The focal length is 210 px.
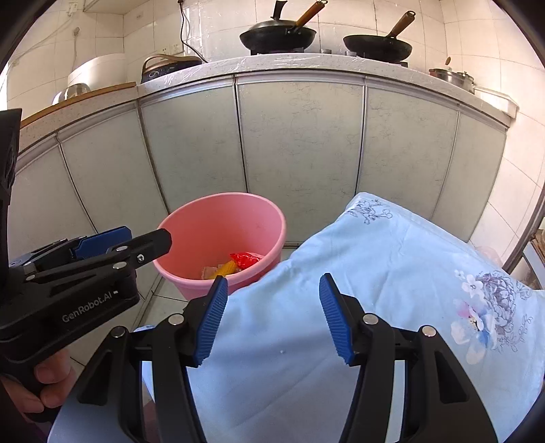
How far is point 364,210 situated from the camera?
1.092 ft

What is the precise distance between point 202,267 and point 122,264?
1.282ft

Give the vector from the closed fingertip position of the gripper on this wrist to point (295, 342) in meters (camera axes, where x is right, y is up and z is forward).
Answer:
(0.021, -0.083, 0.059)

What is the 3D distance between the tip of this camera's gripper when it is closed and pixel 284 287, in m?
0.12

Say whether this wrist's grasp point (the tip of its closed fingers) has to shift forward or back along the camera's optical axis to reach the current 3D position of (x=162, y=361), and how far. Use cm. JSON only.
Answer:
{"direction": "back", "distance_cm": 7.8}

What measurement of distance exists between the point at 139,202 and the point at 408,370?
0.83m

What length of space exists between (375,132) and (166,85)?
706 millimetres

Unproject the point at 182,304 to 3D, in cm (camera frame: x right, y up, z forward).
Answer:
(-36.4, -31.7, 74.1)

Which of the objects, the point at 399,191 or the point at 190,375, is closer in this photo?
the point at 190,375

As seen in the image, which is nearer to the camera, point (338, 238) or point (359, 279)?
point (359, 279)

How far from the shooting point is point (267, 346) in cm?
18.5

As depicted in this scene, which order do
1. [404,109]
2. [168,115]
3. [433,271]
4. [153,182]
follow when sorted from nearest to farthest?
[433,271] → [404,109] → [168,115] → [153,182]

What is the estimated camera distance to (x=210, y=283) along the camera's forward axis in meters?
0.23

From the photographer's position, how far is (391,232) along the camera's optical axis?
29.9 cm

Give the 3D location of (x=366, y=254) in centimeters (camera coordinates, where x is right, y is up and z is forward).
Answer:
(13.2, -4.2, 27.4)

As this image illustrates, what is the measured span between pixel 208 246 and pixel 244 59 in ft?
1.74

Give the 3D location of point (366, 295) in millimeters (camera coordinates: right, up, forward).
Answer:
(112, -85, 224)

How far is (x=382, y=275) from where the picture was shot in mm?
244

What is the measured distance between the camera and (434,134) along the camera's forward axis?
52.7 centimetres

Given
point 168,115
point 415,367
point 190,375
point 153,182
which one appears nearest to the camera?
point 415,367

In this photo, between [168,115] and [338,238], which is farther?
[168,115]

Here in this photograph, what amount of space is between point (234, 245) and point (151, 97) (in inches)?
24.10

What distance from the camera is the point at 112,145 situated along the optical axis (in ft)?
1.60

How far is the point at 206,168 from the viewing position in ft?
2.37

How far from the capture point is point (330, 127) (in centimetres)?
59.2

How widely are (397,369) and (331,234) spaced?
0.684 feet

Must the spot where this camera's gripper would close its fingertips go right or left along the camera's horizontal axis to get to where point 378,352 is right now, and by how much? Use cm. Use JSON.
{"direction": "right", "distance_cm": 3.5}
